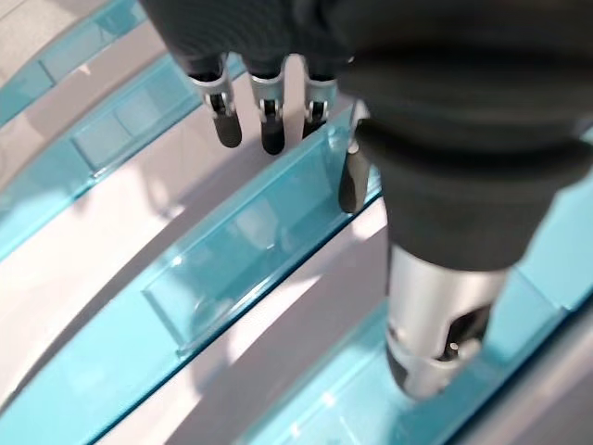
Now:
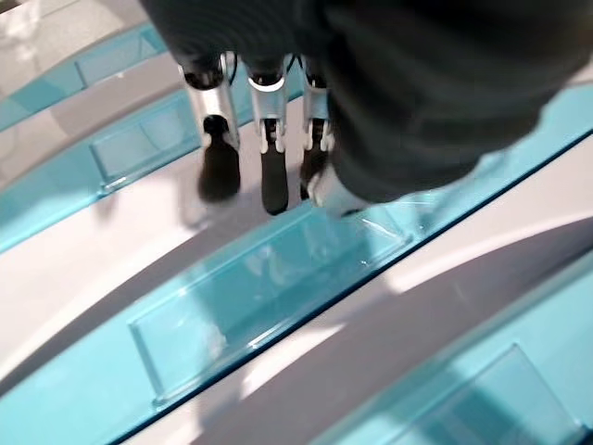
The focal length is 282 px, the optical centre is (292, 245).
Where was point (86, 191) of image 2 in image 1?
[78, 183]
